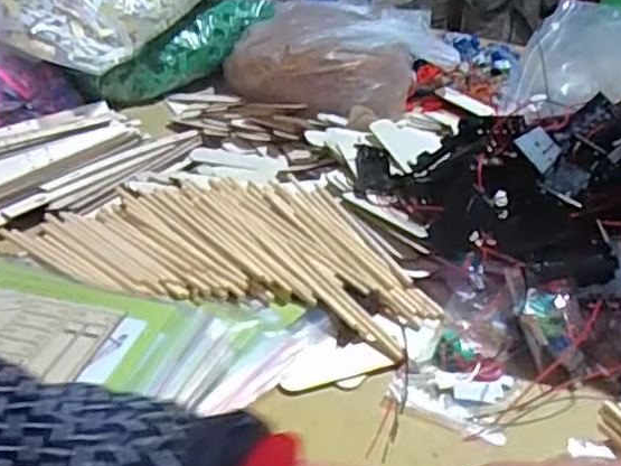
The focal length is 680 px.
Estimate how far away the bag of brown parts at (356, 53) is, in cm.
97.5
